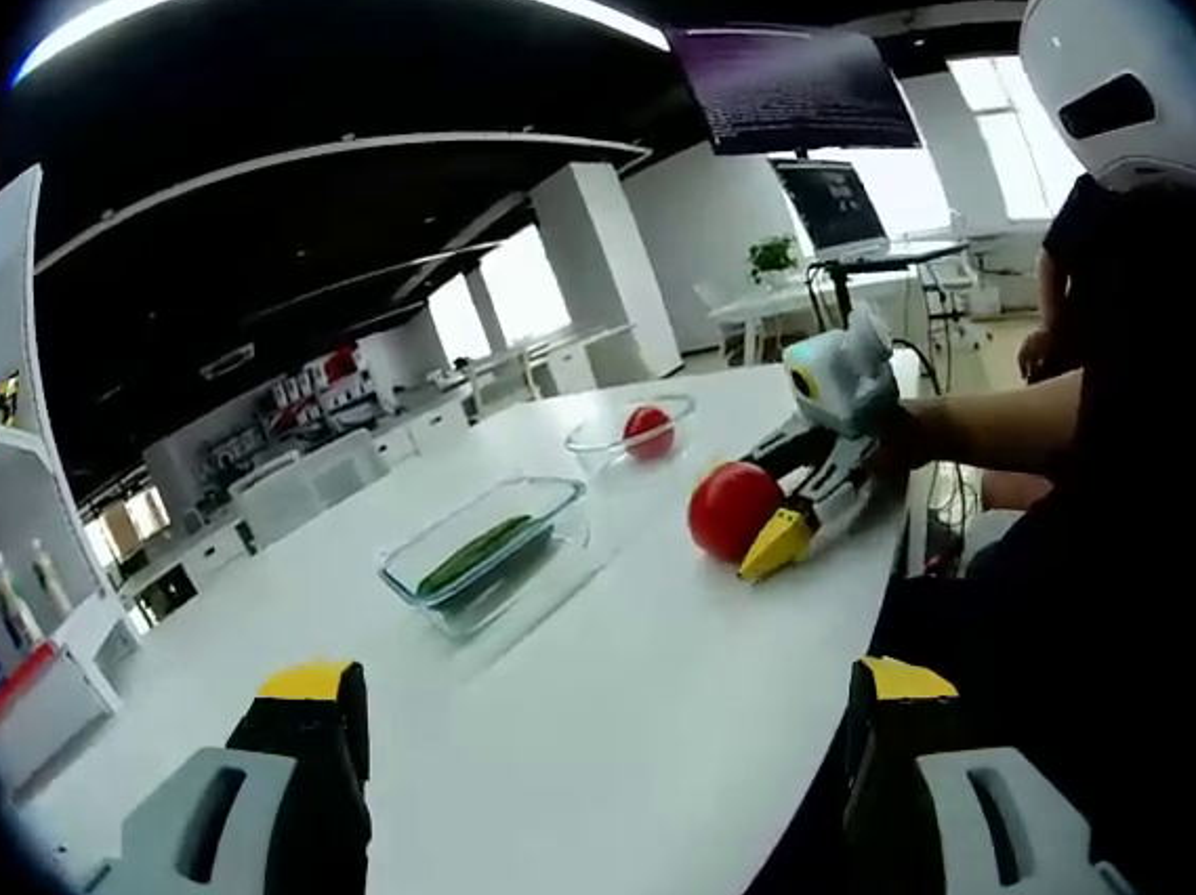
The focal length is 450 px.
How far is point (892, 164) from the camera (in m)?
2.848
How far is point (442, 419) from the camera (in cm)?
257.1
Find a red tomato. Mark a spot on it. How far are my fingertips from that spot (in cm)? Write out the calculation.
Where the fingertips would meet: at (597, 622), depth: about 12.4 cm
Red tomato: at (738, 496), depth: about 29.4 cm
Ahead = object depth - fingertip depth = 29.4 - 12.4 = 17.0 cm
Right of the fingertips: about 9.4 cm
Down from the fingertips: about -1.9 cm
Total distance = sqrt(ahead^2 + right^2 + down^2) = sqrt(17.0^2 + 9.4^2 + (-1.9)^2) = 19.5 cm
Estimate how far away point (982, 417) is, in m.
0.276
